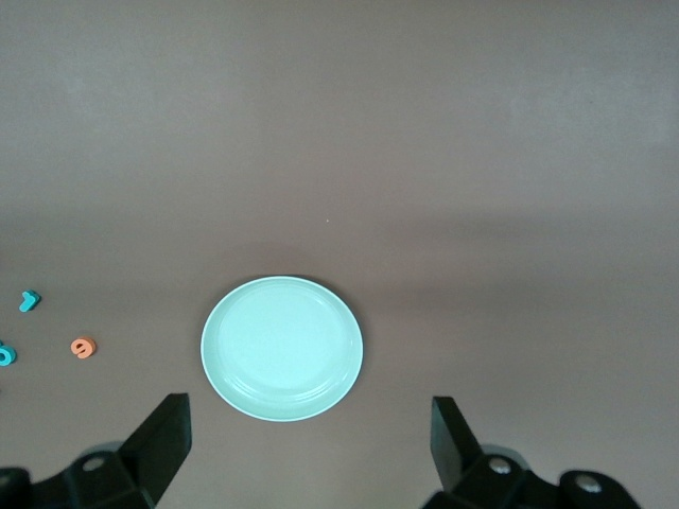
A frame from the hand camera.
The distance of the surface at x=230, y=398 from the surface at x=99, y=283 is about 21.4 centimetres.
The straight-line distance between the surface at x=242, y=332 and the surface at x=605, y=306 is 46.8 centimetres.
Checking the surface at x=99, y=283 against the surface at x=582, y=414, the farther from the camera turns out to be the surface at x=582, y=414.
